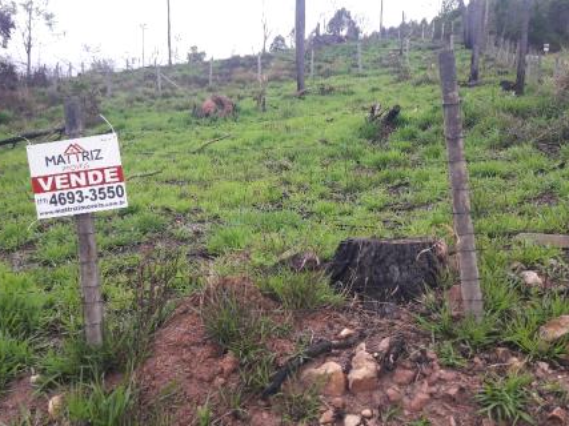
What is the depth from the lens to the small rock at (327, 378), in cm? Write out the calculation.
Edge pixels: (301, 377), (346, 377)
Actual size across the line of sight ≈ 25.2 cm
Apparent size = 346 - 301 = 45 px
Focal length ≈ 560 px
Distance from the camera = focal length · actual size / apparent size = 560 · 25.2 / 45 = 313.6 cm
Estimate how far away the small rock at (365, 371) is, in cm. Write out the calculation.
Edge pixels: (365, 344), (353, 393)
Actual size across the line of sight ≈ 27.9 cm
Apparent size = √((365 - 353)² + (393 - 344)²) = 50 px
Distance from the camera = focal length · actual size / apparent size = 560 · 27.9 / 50 = 312.5 cm
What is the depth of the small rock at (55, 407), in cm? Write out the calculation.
Edge pixels: (55, 394), (54, 420)
Actual size across the line of sight ≈ 13.7 cm
Apparent size = √((55 - 54)² + (420 - 394)²) = 26 px
Distance from the camera = focal length · actual size / apparent size = 560 · 13.7 / 26 = 295.1 cm
